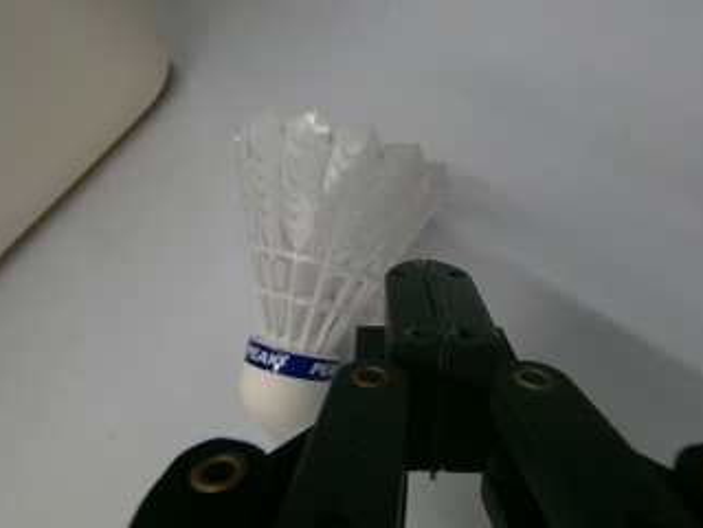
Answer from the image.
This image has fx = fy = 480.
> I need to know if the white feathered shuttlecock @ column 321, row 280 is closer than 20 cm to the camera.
Yes
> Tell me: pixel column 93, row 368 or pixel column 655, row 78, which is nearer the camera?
Pixel column 655, row 78 is closer to the camera.
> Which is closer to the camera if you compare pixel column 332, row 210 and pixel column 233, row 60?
I'd say pixel column 332, row 210.
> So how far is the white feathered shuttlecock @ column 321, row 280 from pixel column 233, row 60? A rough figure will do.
That's roughly 15 cm.
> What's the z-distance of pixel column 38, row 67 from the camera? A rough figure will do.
19 cm or so.
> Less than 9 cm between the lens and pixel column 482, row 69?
No
